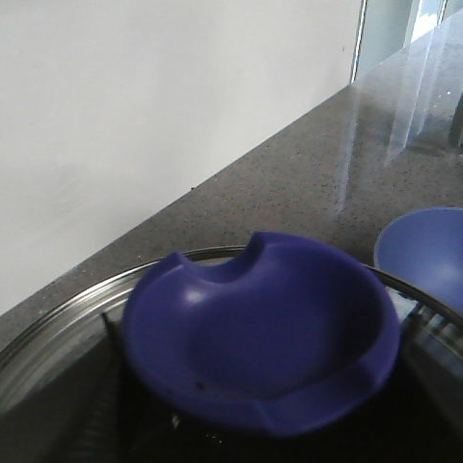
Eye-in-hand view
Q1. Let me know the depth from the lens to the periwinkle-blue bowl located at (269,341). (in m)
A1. Maybe 0.104 m.

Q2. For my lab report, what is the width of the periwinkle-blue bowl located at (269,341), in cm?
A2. 5.6 cm, roughly.

